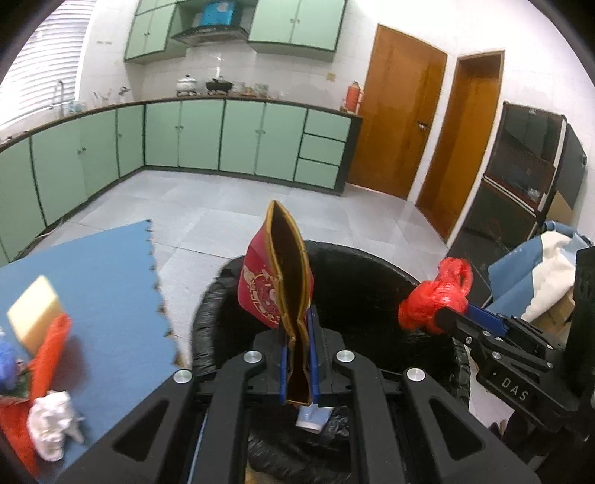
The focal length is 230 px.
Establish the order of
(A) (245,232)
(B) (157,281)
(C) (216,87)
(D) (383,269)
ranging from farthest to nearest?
(C) (216,87) > (A) (245,232) > (D) (383,269) > (B) (157,281)

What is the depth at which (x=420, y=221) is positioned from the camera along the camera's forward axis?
2051 mm

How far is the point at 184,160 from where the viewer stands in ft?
6.266

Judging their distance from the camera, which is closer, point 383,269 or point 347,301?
point 383,269

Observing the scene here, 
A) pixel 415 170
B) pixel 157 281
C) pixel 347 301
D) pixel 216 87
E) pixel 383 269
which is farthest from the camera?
pixel 415 170

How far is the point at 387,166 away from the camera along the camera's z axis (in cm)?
233.2

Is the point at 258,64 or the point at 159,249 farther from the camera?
the point at 258,64

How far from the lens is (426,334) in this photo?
0.286m

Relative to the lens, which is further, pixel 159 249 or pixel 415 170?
pixel 415 170

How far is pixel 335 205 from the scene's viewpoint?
1.858 m

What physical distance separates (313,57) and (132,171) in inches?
84.74

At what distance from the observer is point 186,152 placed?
1860 mm

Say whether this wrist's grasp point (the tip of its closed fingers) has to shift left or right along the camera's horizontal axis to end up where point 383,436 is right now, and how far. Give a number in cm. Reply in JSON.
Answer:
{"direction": "right", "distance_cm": 2.3}

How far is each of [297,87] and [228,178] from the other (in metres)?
1.199

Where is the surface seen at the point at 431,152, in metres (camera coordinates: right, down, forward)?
(1.508, -1.129, 2.069)

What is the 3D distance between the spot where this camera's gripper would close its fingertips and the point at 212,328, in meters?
0.120

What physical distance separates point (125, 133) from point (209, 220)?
1399mm

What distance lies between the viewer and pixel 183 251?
106.9 cm

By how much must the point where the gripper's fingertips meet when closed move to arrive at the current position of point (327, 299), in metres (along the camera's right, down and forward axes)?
(0.050, 0.044, 0.251)

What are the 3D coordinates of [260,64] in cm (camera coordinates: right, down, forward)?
(-39.3, -195.3, 174.7)

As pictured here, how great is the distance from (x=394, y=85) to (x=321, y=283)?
2.519 metres

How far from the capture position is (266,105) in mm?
1603

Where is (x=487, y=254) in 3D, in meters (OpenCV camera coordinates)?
(0.991, 0.008, 0.884)

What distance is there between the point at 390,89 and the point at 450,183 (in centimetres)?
118.7

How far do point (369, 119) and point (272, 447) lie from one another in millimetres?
2602

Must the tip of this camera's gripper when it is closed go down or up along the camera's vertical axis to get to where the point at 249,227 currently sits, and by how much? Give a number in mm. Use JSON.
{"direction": "up", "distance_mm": 188}

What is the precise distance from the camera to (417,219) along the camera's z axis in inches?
81.56
